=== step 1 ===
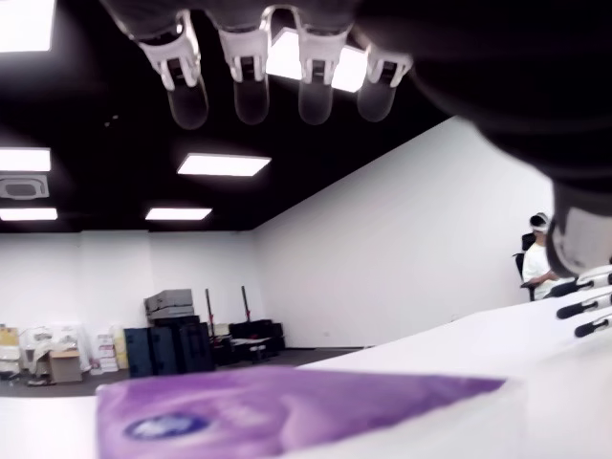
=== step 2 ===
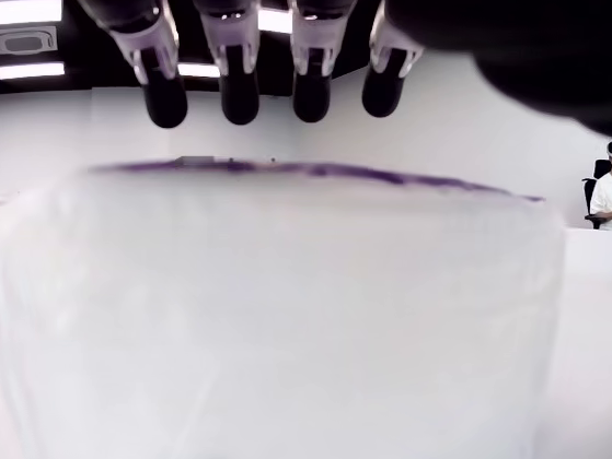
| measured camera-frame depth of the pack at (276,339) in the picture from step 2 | 0.053 meters |
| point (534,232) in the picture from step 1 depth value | 2.677 meters |
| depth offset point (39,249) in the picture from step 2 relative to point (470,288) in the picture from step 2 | -0.027 meters |
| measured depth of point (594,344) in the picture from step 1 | 0.275 meters |
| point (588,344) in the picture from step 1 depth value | 0.280 meters |
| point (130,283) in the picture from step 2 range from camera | 0.045 meters |
